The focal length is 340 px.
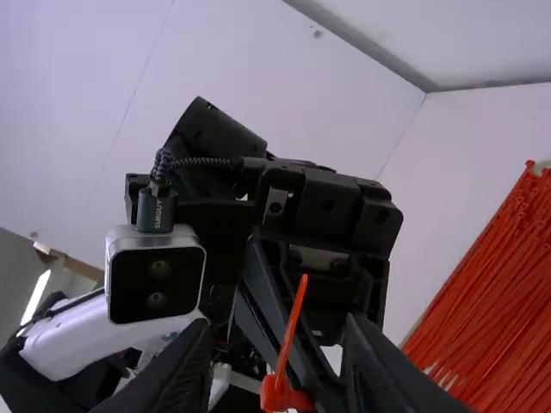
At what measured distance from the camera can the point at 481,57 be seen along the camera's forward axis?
577 millimetres

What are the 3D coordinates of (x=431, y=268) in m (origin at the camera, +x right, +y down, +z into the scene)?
(0.247, 0.092, 0.535)

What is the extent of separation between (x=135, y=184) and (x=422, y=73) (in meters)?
0.800

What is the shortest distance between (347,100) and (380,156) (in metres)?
0.160

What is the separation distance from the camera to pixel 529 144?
1.557 ft

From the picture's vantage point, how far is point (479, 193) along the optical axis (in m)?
0.518

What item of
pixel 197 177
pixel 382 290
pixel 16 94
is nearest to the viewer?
pixel 382 290

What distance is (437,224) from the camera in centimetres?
57.0

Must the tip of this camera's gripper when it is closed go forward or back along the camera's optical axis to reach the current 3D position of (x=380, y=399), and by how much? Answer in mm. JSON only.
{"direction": "back", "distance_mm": 30}

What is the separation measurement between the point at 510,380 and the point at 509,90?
0.460 meters

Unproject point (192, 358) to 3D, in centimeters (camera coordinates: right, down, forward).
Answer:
(-1.9, 3.3, 7.4)

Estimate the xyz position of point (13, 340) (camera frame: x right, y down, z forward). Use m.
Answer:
(-0.248, 0.122, 0.315)

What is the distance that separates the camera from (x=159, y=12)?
0.703m

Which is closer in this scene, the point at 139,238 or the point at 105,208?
the point at 139,238

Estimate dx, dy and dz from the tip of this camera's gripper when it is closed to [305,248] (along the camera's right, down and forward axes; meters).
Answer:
(0.012, -0.018, 0.054)

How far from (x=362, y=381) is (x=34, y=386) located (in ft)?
1.156

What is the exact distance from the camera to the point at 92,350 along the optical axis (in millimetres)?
307

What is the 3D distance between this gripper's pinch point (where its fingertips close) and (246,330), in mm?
68

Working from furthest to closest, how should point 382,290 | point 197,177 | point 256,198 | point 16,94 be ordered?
point 16,94 > point 197,177 > point 256,198 > point 382,290

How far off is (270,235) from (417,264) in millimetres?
489

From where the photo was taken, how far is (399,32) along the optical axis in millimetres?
660

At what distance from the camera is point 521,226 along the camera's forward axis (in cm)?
41.5

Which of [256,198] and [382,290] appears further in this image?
[256,198]

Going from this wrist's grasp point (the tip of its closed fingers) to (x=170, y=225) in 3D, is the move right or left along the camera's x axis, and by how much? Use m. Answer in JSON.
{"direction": "left", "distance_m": 0.049}

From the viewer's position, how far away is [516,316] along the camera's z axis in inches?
14.65

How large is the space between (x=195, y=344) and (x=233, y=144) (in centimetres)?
16.3

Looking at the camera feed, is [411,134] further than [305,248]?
Yes
